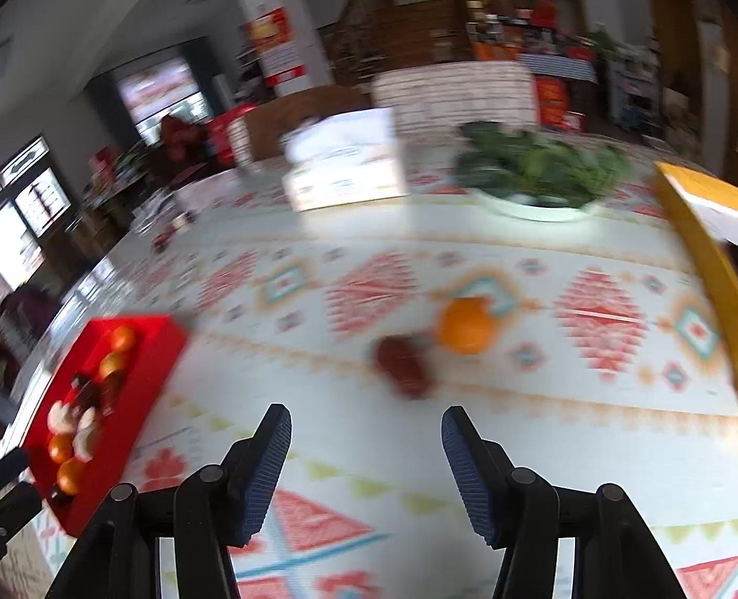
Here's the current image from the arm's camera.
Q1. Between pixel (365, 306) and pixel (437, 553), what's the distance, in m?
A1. 0.184 metres

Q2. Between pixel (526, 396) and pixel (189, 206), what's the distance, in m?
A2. 0.781 metres

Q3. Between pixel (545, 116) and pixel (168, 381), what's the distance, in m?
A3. 2.264 metres

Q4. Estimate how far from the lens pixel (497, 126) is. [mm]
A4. 340 millimetres

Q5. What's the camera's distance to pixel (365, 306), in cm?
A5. 25.6 centimetres

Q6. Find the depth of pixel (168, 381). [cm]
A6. 25.6 centimetres

